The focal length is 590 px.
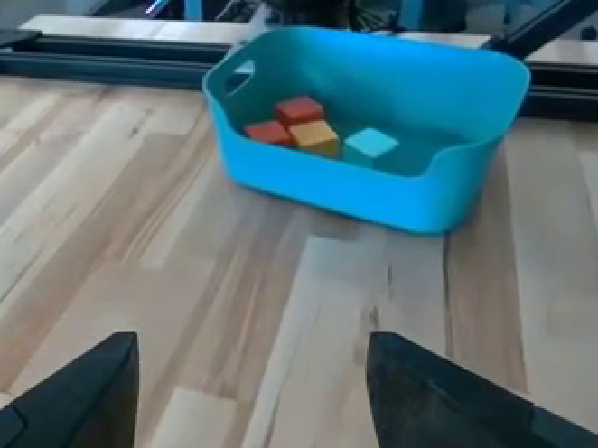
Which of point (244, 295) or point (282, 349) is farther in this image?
point (244, 295)

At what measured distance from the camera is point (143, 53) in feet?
2.097

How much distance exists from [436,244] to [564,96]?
8.82 inches

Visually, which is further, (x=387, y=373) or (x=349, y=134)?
(x=349, y=134)

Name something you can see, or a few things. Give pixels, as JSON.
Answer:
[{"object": "teal tray", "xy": [365, 129]}]

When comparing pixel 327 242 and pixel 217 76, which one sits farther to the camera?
pixel 217 76

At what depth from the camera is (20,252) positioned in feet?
1.279

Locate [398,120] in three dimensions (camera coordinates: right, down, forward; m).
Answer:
(0.079, -0.085, 0.507)

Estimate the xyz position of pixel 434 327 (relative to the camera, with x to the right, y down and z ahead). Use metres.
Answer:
(0.076, 0.060, 0.350)

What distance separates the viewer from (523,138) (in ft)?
1.727

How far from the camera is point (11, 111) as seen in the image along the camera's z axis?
0.557 m

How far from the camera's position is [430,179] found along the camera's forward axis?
37.3 cm

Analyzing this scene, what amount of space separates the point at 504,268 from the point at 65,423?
0.363m

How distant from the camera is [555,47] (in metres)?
0.670

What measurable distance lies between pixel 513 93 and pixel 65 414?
424 millimetres

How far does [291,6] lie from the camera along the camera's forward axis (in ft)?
1.775

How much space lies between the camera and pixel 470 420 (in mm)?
76

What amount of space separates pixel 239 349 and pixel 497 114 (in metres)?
0.266
